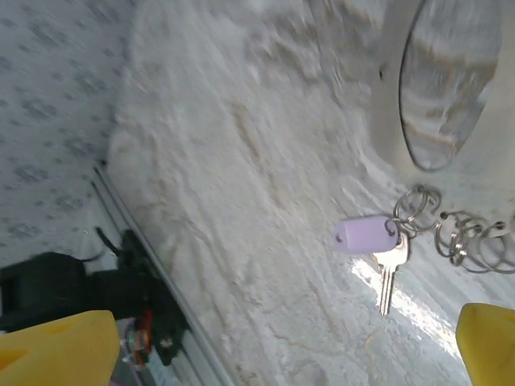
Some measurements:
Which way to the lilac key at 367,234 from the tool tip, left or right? right
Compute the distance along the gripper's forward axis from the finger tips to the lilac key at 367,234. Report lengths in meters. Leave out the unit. 0.116
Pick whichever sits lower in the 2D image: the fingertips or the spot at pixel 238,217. the fingertips
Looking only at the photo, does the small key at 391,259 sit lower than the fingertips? no
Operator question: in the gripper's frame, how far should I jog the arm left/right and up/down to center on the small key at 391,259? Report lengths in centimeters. 6.4 right / 5.1 down
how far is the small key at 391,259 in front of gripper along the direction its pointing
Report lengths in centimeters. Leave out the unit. 9.9
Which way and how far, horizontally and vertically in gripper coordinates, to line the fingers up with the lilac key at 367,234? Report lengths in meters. 0.052 right / 0.045 down
